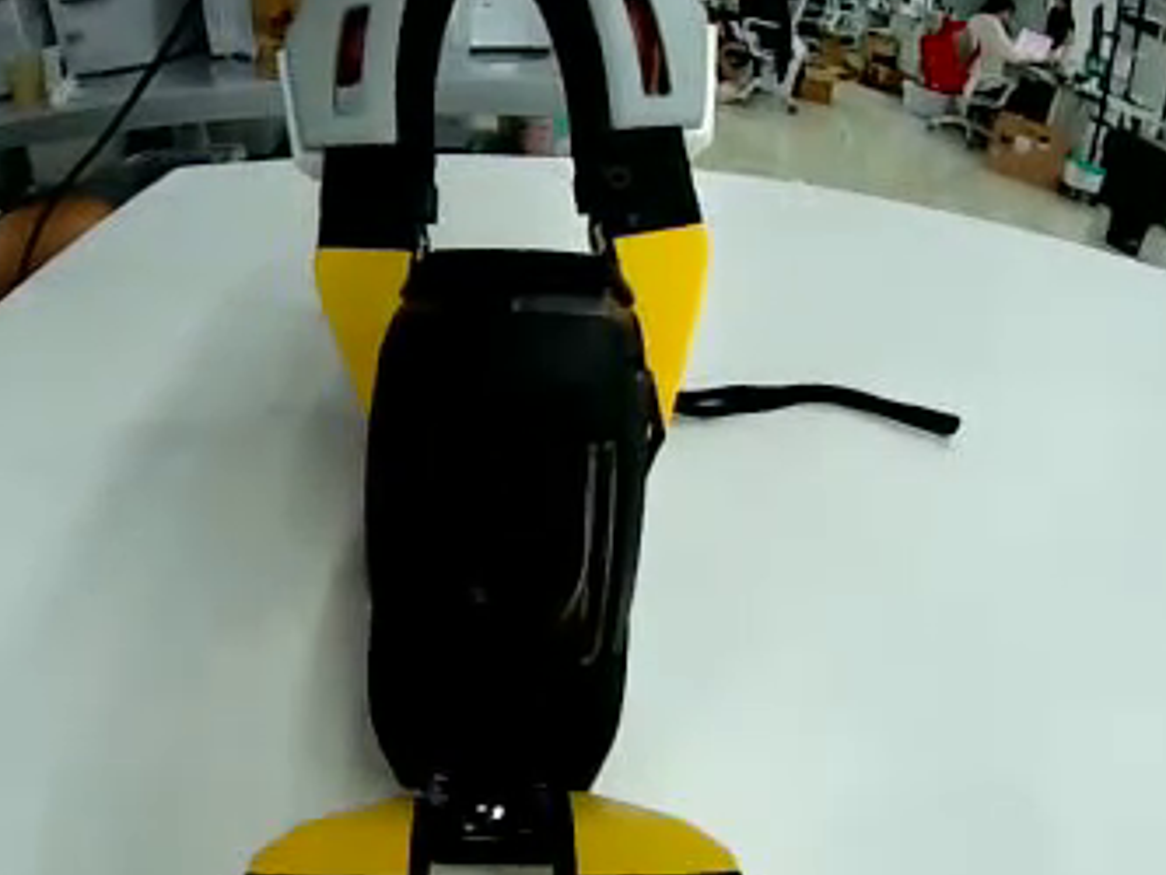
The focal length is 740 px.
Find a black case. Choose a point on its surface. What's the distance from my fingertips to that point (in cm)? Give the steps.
Where the fingertips would meet: pixel (527, 788), depth ≈ 12.5 cm
Black case: pixel (498, 505), depth ≈ 9.8 cm
Ahead = object depth - fingertip depth = 9.8 - 12.5 = -2.7 cm
Right of the fingertips ≈ -0.5 cm
Down from the fingertips ≈ -5.4 cm
Total distance = sqrt(ahead^2 + right^2 + down^2) = sqrt((-2.7)^2 + (-0.5)^2 + (-5.4)^2) = 6.1 cm
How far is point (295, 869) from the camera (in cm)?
8.1
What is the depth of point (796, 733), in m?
0.144
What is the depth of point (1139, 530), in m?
0.190
